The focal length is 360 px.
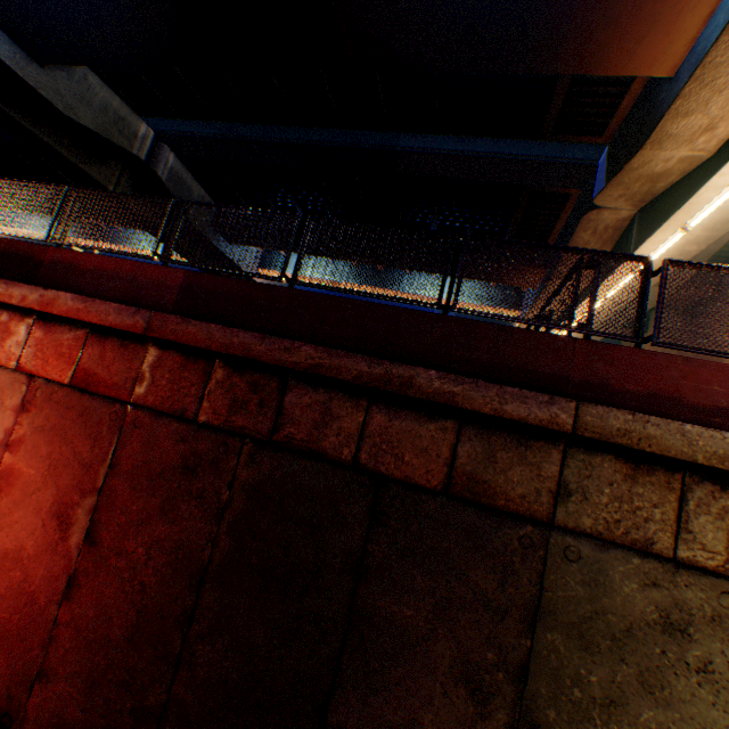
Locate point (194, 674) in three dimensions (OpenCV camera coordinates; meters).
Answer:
(-2.16, 3.95, 4.63)

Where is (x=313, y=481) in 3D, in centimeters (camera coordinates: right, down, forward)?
(-67, 155, 482)

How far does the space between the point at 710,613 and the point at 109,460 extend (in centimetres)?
768

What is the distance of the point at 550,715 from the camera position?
3859 millimetres

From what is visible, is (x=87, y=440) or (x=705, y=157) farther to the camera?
(x=705, y=157)

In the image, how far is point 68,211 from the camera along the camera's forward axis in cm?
701

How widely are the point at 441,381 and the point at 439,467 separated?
3.52ft

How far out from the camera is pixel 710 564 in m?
3.80

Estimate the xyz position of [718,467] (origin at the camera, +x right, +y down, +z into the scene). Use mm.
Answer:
(3716, 1083, 3830)

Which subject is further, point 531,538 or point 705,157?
point 705,157

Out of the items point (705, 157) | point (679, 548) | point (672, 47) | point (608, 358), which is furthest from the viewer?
point (705, 157)

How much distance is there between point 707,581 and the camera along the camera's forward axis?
3820mm

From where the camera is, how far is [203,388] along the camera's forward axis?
5.38 m

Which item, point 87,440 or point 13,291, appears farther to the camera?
point 13,291

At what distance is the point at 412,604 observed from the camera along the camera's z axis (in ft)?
14.2

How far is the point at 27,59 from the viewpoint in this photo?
11.4 metres

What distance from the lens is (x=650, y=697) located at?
3.73m

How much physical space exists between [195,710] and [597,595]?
5.02m

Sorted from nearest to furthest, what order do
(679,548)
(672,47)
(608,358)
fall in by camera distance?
1. (679,548)
2. (608,358)
3. (672,47)

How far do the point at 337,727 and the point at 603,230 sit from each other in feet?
48.8

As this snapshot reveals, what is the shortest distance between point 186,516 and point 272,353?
2.58 metres

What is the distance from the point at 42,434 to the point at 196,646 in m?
4.05

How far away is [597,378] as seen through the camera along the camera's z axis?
455 centimetres
